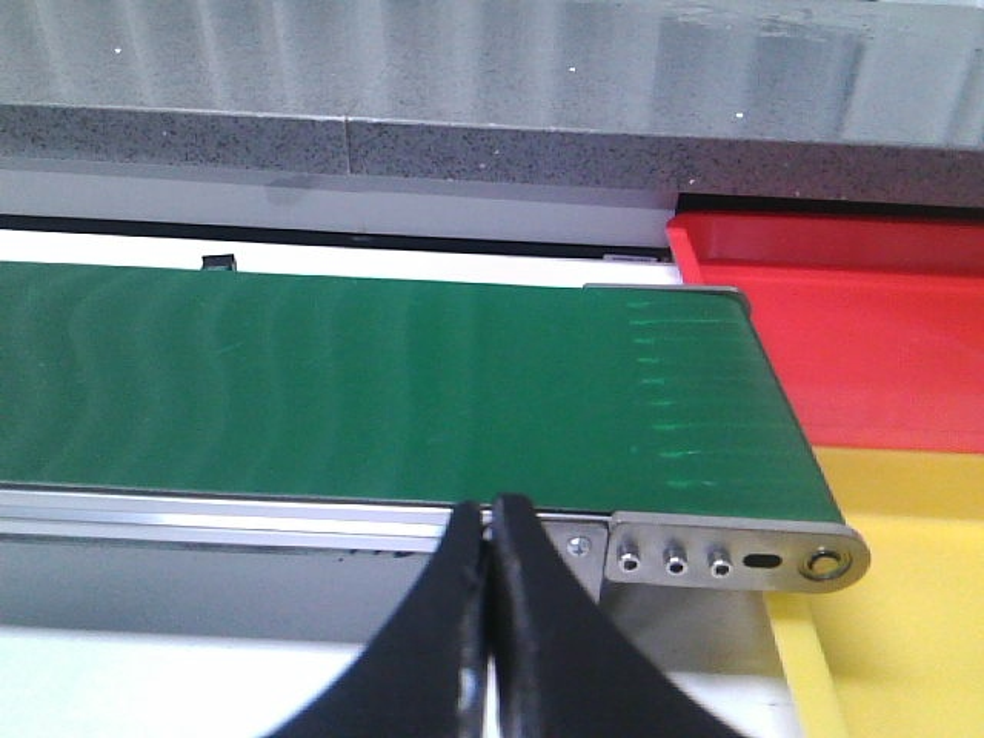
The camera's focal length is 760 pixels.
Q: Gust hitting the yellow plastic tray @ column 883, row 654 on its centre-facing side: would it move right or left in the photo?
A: Right.
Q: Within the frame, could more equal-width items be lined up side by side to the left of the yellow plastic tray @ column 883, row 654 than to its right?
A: Yes.
